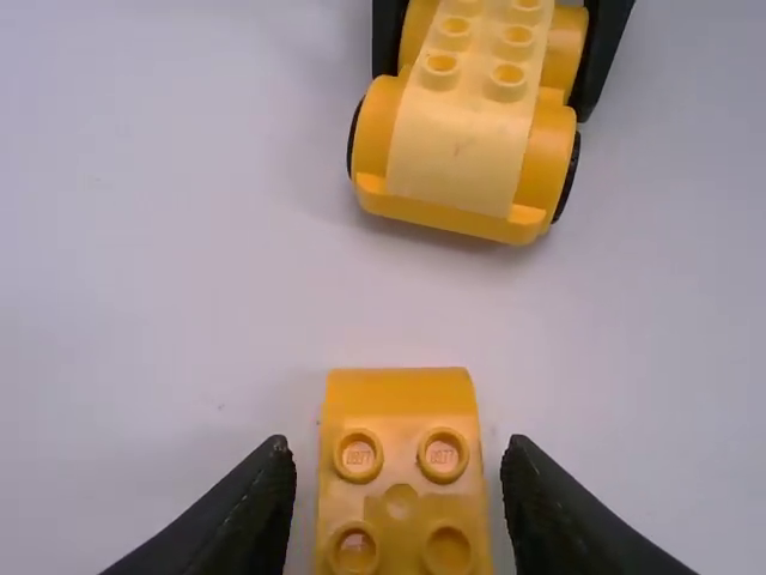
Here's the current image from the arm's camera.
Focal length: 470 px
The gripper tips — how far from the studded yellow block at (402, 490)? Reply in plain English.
The gap from the gripper tips to the studded yellow block at (402, 490) is around 0.010 m.

